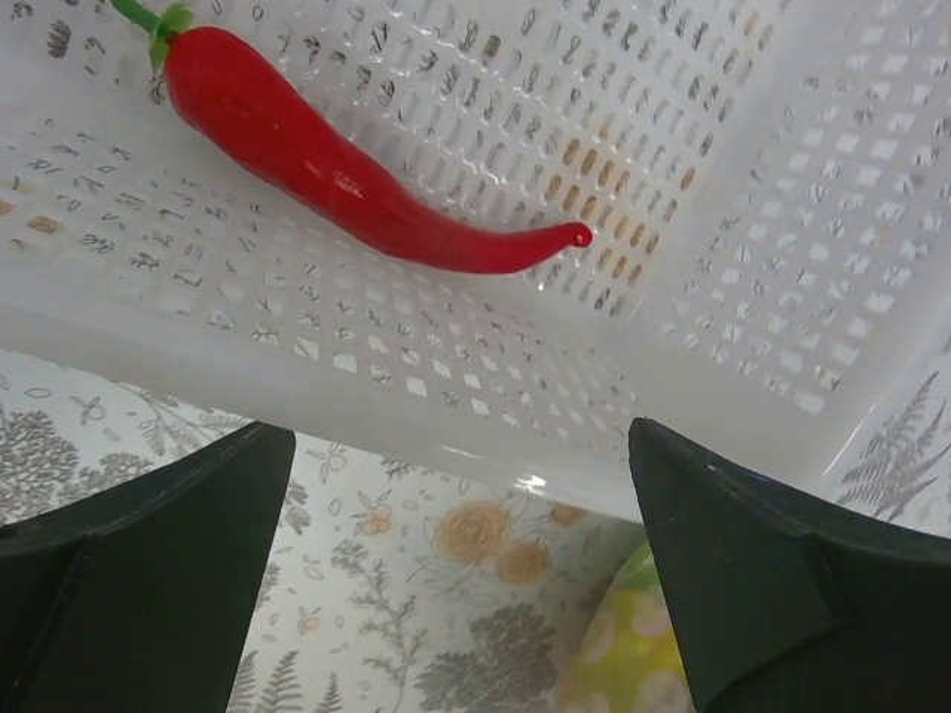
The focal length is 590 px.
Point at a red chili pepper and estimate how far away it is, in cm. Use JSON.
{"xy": [226, 89], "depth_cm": 16.8}
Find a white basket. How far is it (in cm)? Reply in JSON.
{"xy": [748, 147], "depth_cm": 25.7}
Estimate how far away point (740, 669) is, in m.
0.090
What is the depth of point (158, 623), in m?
0.086
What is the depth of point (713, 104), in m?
0.251
